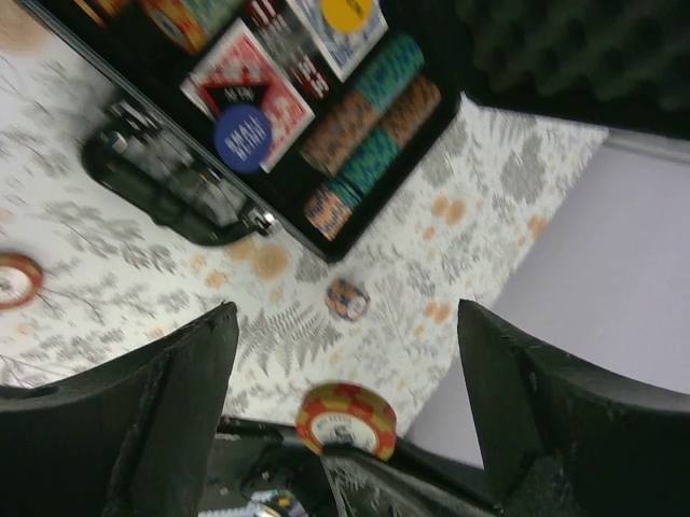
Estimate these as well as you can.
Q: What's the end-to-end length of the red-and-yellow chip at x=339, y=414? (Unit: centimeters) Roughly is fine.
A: 4
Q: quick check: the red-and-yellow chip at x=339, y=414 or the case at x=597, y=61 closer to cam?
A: red-and-yellow chip
